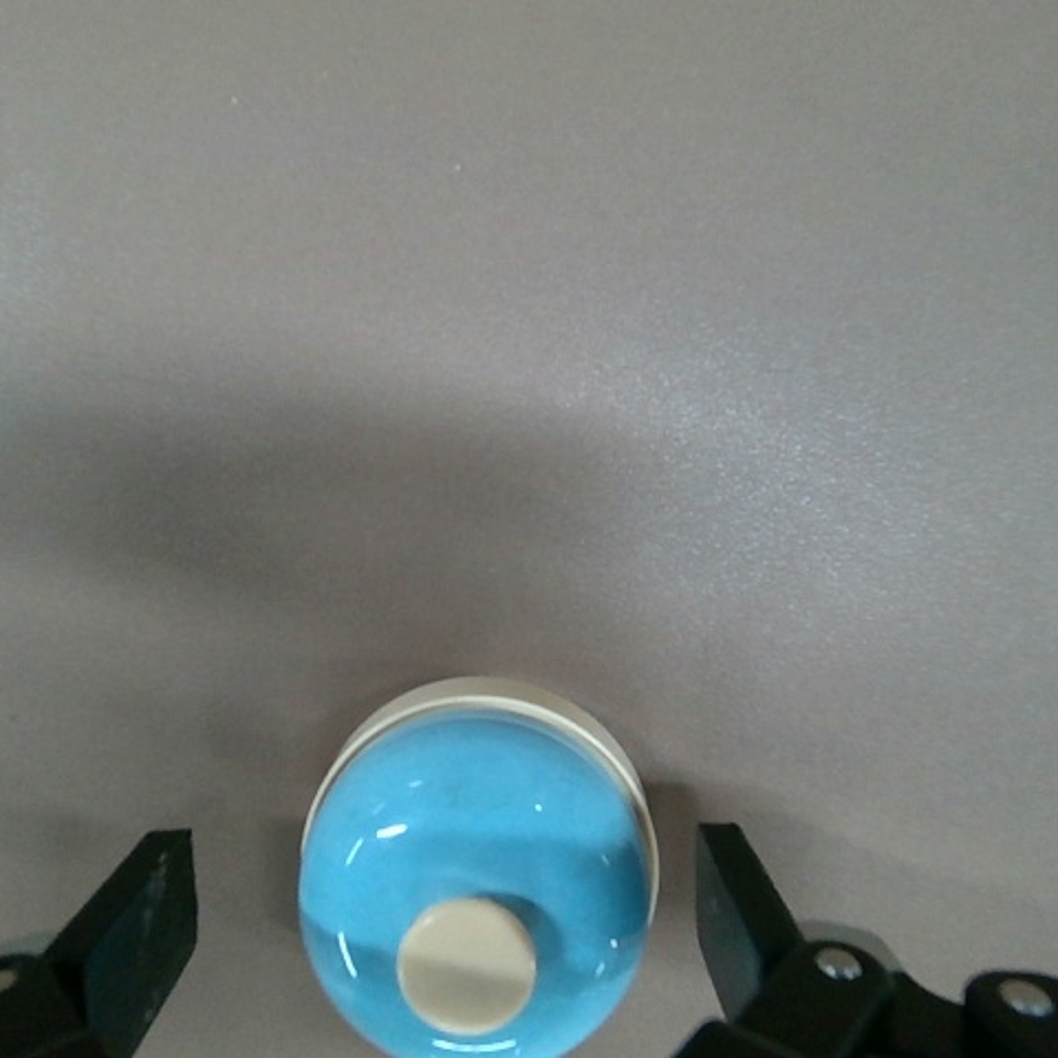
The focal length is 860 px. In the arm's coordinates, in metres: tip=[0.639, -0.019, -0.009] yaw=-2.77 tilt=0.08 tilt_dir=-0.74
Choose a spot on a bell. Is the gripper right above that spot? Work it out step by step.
Bell: pixel (477, 882)
Going straight down, the gripper lands at: (444, 842)
Offset right in the image ≈ 0.008 m
Offset up in the image ≈ 0.010 m (measured parallel to the ground, though from here the point appears below the landing spot)
Image right, in the arm's axes = (cos(yaw), sin(yaw)) = (cos(-2.77), sin(-2.77)) = (-0.932, -0.363)
Image up, in the arm's axes = (-sin(yaw), cos(yaw)) = (0.363, -0.932)
Move = offset right × image right + offset up × image up = 0.008 × (-0.932, -0.363) + 0.010 × (0.363, -0.932) = (-0.004, -0.012) m
New position = tip + move = (0.639, -0.019) + (-0.004, -0.012) = (0.635, -0.031) m
Length of the move = √((-0.004)² + (-0.012)²) = 0.013 m
Lined up (within 0.02 m)? 0.013 < 0.02, so yes
